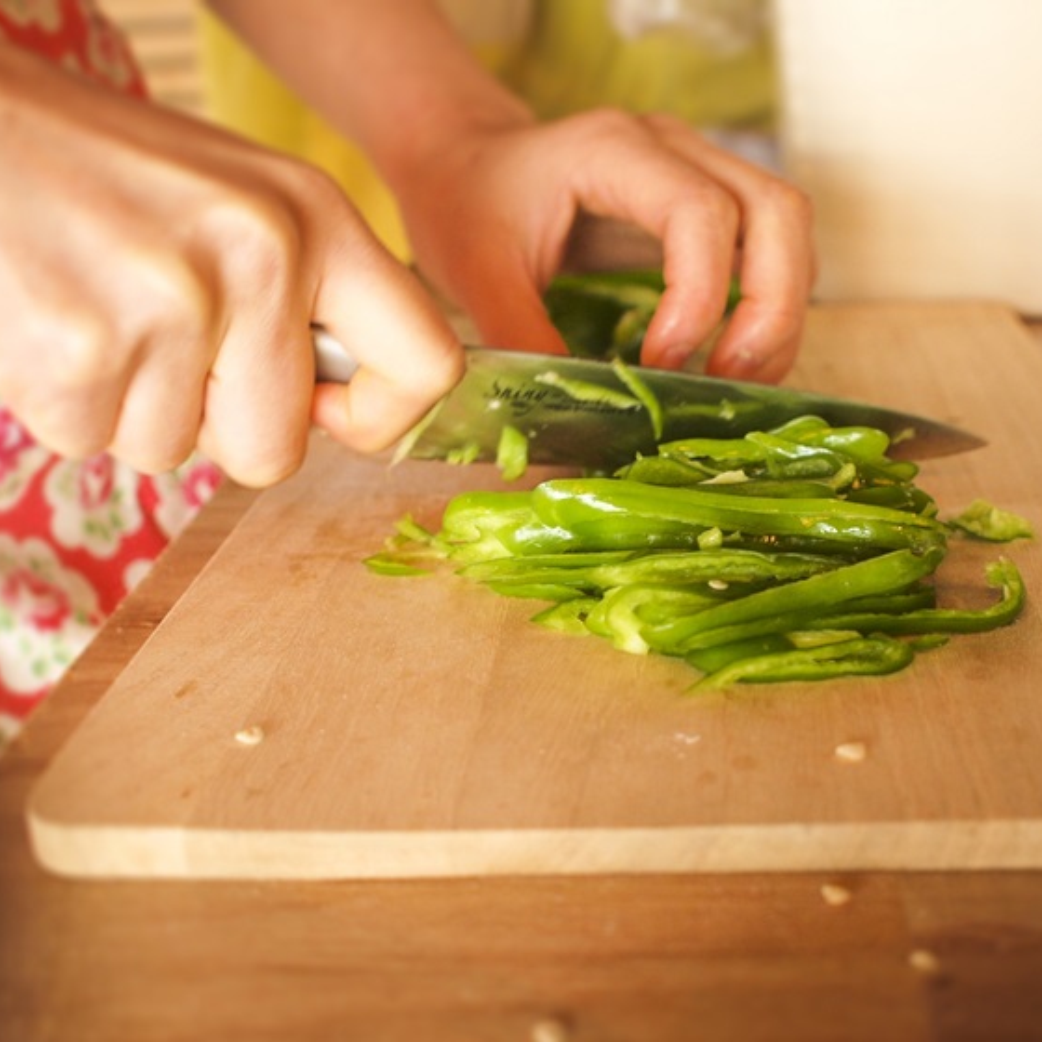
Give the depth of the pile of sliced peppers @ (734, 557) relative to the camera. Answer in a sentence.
The pile of sliced peppers @ (734, 557) sits about 57.2 cm away.
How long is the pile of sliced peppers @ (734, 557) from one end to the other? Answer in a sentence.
It's about 17.7 cm long.
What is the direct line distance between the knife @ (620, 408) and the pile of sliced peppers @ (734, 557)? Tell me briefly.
Close to 7.2 cm.
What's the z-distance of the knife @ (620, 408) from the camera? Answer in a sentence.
I'd say 62.0 cm.
